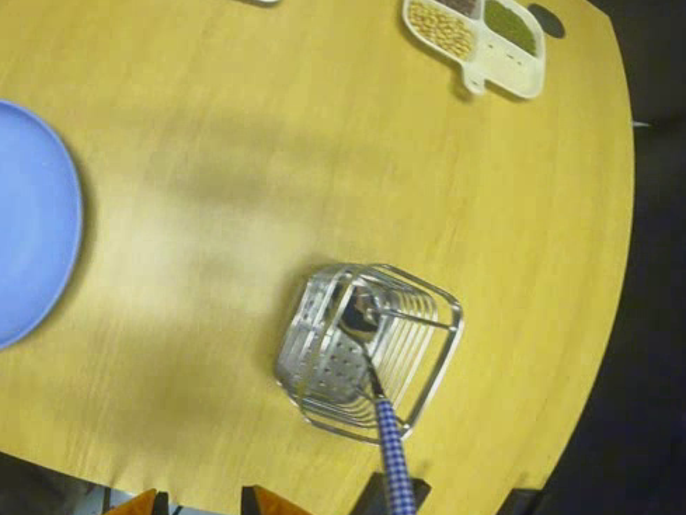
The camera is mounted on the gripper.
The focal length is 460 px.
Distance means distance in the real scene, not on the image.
The straight-line distance between the spot at x=254, y=58 and the spot at x=428, y=460 is 40.9 cm.
The distance separating the spot at x=191, y=103 and the spot at x=557, y=340 is roughly 40.0 cm.
The distance from the spot at x=556, y=281 to the spot at x=34, y=233 is 44.5 cm.
The depth of the spot at x=587, y=216 is 43.1 cm.
The depth of the spot at x=254, y=58 is 33.4 cm.
